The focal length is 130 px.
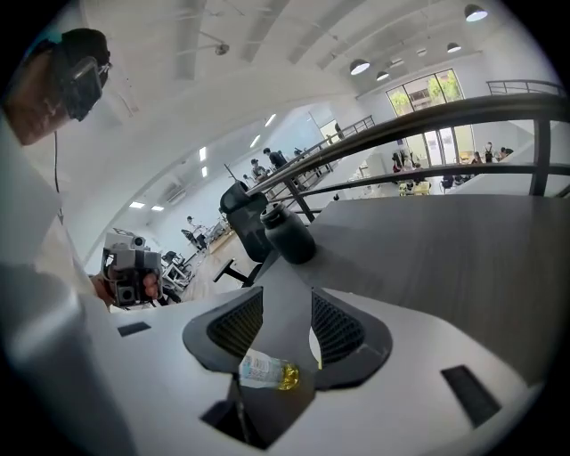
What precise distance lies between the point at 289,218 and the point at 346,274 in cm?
24.0

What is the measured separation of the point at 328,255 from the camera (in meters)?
0.443

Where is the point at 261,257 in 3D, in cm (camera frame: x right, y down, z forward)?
(-20.6, 26.0, 112.5)

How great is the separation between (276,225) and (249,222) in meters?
0.666

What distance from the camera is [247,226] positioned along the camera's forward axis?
1080 mm

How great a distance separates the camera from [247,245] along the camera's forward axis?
1.152 metres

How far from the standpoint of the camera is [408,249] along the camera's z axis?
0.919 ft

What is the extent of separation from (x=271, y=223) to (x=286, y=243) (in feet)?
0.278

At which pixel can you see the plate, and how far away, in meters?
(312, 343), 0.243 meters

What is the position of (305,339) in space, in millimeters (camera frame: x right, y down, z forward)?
(46, 265, 263)

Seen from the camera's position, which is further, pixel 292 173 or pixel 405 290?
pixel 292 173

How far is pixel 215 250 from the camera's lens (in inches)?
58.74

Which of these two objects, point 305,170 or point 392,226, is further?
point 305,170

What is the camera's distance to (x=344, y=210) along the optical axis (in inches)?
22.93

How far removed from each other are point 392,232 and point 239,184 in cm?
89.0

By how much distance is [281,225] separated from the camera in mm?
426

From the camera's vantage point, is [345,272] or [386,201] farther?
[386,201]

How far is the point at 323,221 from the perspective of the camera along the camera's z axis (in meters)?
0.614

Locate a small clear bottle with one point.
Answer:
(264,369)
